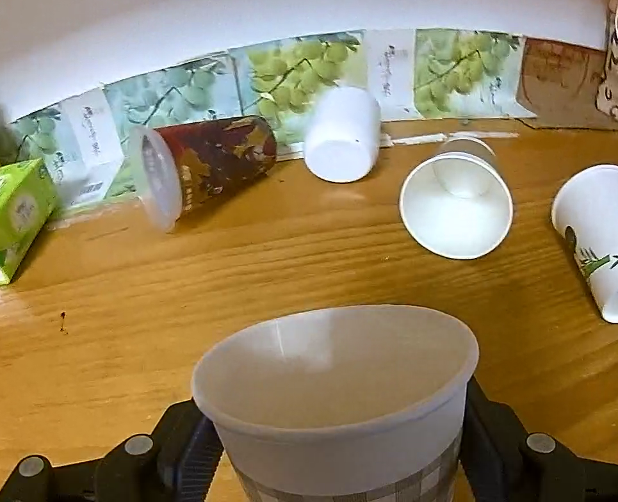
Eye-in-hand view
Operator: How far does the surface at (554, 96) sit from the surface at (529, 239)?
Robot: Around 348 mm.
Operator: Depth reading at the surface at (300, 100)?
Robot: Around 437 mm.
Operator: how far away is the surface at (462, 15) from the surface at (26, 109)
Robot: Around 537 mm.
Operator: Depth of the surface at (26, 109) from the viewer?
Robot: Around 370 mm.
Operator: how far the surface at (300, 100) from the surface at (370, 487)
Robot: Around 433 mm.
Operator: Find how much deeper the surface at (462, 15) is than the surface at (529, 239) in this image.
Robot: Around 123 mm.
